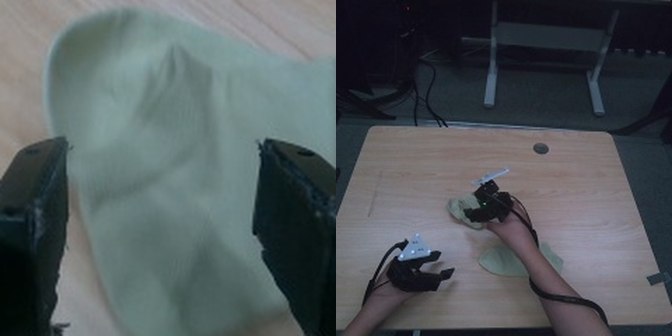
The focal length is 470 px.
(1) Does the spot at pixel (140, 84) lie beyond 40 centimeters of the camera? (Y/N)
Solution: N.
(2) If I'm looking through this camera, how far away is the spot at pixel (255, 159) in cm?
Solution: Approx. 16.2 centimeters.
(3) Figure out whether the spot at pixel (309, 266) or the spot at pixel (253, 191) is nearer the camera.
Solution: The spot at pixel (309, 266).
(4) Looking at this photo, what's the depth of the spot at pixel (16, 58) in cm?
Solution: Approx. 18.0 centimeters.
(5) For this image, determine the depth of the spot at pixel (305, 56). Give it in cm.
Solution: Approx. 17.7 centimeters.
(6) From where this photo was taken, how far away is the spot at pixel (168, 112) in cm?
Solution: Approx. 16.6 centimeters.
(7) Length of the straight line joining the spot at pixel (168, 112) and the spot at pixel (255, 159) in cm?
Solution: Approx. 3.4 centimeters.
(8) If I drew a straight line from the spot at pixel (16, 58) to the spot at pixel (140, 84), how long would it be in cm?
Solution: Approx. 5.3 centimeters.
